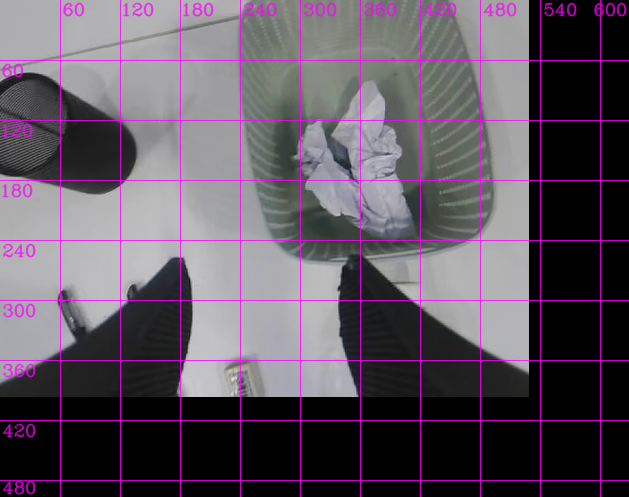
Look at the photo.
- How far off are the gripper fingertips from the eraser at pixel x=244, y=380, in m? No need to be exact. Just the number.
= 0.25
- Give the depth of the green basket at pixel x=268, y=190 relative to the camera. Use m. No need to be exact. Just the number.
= 0.31
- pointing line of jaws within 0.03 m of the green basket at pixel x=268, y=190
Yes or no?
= no
